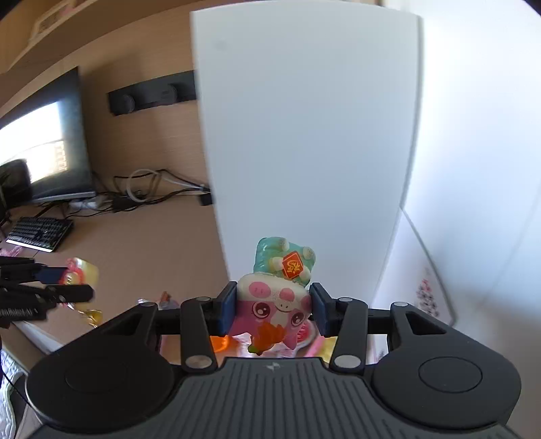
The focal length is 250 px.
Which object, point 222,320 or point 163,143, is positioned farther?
point 163,143

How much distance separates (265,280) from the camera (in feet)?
0.396

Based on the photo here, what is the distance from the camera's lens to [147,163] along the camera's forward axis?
0.690 m

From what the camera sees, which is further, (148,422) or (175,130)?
(175,130)

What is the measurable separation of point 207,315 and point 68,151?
0.875m

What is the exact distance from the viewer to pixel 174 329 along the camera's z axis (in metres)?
0.082

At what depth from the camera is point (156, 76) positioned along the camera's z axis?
0.554m

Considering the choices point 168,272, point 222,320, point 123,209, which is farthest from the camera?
point 123,209

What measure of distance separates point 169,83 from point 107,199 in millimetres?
462

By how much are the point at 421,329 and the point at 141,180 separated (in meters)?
0.837

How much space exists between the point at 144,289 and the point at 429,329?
1.749 ft

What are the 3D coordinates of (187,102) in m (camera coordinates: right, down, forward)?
(-0.239, -0.350, 0.593)

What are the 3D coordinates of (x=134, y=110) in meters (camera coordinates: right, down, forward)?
(-0.425, -0.361, 0.606)

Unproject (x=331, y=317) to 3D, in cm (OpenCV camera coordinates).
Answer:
(2.2, 3.5, 9.4)

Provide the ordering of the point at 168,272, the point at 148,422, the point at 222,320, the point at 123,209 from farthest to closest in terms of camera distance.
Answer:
the point at 123,209
the point at 168,272
the point at 222,320
the point at 148,422

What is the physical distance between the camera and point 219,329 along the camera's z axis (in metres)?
0.092

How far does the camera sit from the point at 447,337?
5.8cm

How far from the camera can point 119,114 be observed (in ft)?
1.995

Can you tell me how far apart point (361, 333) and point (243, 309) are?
2.54 inches

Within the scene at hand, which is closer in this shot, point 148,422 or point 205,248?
point 148,422

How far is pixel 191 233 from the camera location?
636 mm

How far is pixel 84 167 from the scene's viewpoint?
2.021ft

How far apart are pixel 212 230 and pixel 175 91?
0.405 meters
